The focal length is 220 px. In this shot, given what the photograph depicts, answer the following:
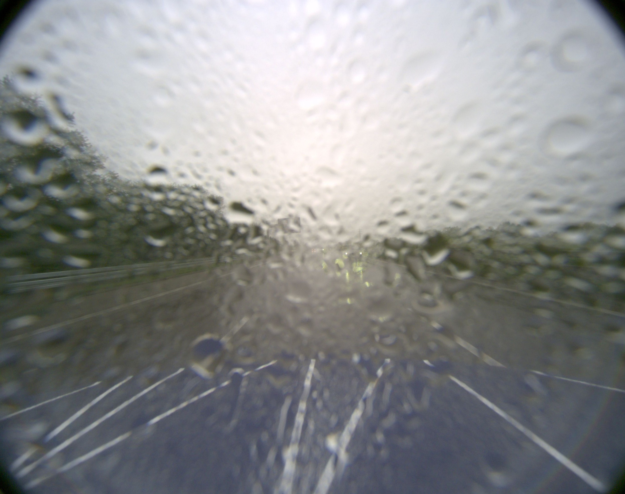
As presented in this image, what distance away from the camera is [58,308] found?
6.80 metres

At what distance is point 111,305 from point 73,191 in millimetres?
12759

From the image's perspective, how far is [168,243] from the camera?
2966 centimetres

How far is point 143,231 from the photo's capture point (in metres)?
29.6

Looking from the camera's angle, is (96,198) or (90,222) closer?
(90,222)

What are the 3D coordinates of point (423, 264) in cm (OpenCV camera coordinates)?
(754, 107, 1514)

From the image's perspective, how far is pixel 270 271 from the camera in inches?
608

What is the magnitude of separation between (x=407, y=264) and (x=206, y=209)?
135 feet

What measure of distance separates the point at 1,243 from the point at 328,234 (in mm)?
16842

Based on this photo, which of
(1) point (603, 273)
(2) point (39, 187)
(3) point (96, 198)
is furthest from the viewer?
(3) point (96, 198)

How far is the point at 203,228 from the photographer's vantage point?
34.3 metres

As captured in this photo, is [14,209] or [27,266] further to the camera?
[14,209]

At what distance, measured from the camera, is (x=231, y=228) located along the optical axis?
158 feet

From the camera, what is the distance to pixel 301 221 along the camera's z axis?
54.2 meters

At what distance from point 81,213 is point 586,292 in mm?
25354

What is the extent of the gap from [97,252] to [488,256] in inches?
859

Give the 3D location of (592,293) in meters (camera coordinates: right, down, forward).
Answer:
(7.21, 1.14, 5.68)

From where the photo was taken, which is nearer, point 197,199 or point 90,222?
point 90,222

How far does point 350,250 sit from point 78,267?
2223 centimetres

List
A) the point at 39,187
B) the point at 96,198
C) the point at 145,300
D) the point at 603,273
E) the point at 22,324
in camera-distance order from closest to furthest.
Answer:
the point at 22,324 < the point at 603,273 < the point at 145,300 < the point at 39,187 < the point at 96,198

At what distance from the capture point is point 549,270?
685cm

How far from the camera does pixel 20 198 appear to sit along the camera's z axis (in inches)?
470

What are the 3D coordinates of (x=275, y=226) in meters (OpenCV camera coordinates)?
(-9.27, -5.64, 53.05)
